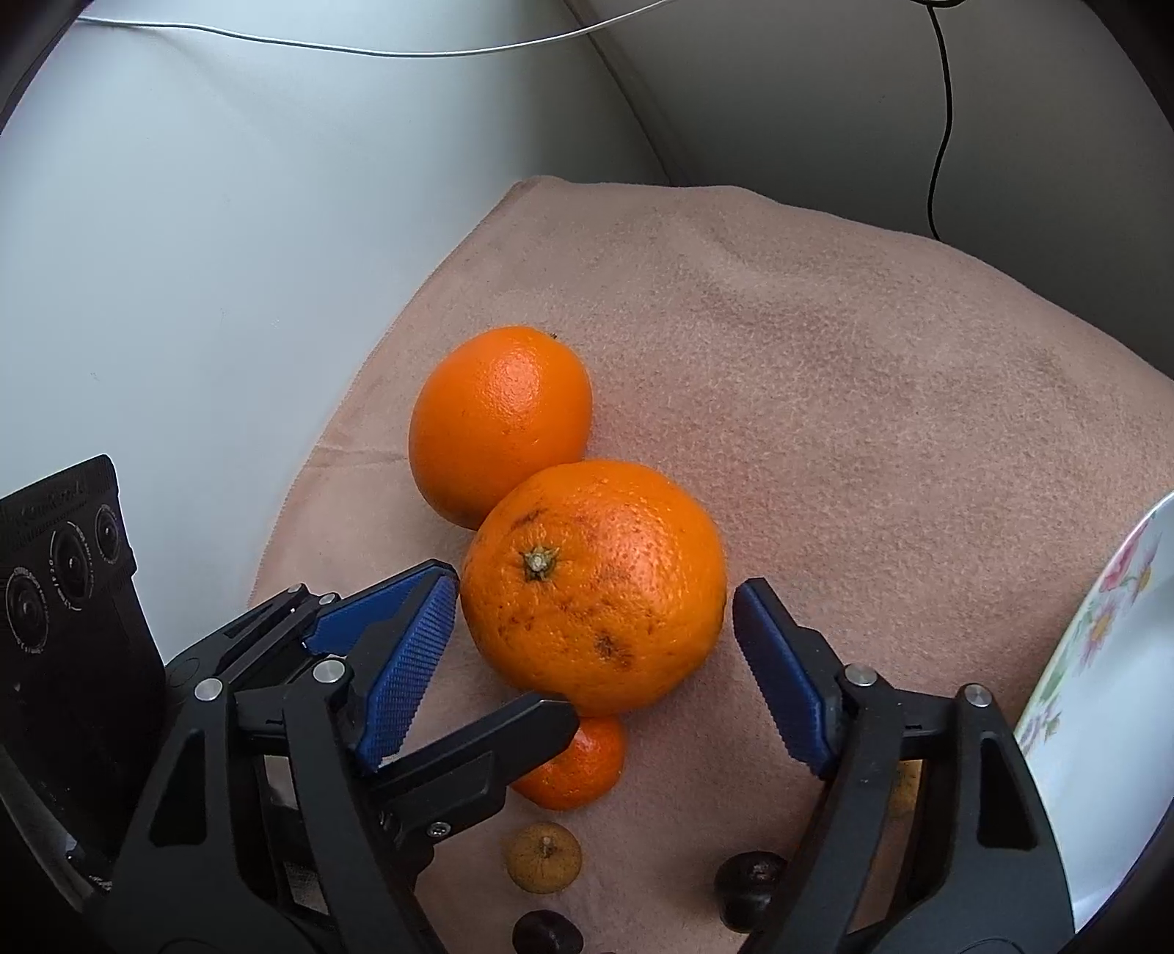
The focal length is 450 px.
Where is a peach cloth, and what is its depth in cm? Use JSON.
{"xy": [907, 442], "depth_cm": 11.6}
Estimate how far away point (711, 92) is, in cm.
25.1
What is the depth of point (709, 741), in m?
0.115
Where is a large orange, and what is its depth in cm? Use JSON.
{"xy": [503, 409], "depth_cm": 13.7}
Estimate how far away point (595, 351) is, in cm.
19.2
